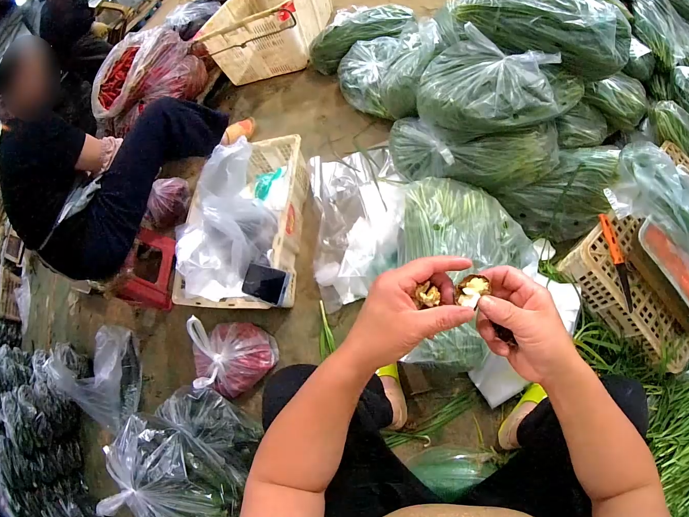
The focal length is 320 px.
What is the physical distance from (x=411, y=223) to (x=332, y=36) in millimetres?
832

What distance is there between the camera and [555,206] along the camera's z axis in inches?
24.48

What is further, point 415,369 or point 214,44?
point 214,44

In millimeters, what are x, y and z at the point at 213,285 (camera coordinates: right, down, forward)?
(-348, 66, 775)

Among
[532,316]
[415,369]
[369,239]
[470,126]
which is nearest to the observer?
[532,316]

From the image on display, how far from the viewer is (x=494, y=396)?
23.46 inches

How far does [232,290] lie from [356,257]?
1.077ft

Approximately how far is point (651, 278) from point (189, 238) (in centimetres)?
109.8

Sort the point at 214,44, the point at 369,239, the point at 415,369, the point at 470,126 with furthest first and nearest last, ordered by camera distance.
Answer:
1. the point at 214,44
2. the point at 369,239
3. the point at 415,369
4. the point at 470,126

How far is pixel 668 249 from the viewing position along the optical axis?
35.7 cm

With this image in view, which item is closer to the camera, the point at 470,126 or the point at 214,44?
the point at 470,126

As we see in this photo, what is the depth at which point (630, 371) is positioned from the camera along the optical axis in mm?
463

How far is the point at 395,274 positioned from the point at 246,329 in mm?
646

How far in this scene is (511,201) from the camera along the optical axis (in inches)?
26.29

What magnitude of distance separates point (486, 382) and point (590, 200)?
0.507 metres

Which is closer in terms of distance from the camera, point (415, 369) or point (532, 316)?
point (532, 316)

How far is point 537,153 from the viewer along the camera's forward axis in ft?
1.888

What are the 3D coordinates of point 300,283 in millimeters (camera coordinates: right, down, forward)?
(-121, 66, 854)

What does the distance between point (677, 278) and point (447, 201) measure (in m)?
0.523

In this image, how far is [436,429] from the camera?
0.634 metres

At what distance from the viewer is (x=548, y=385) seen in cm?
22.5

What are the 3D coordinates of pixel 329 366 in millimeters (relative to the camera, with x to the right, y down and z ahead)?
(-15, 93, 264)

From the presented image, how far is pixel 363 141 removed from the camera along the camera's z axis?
0.951 meters
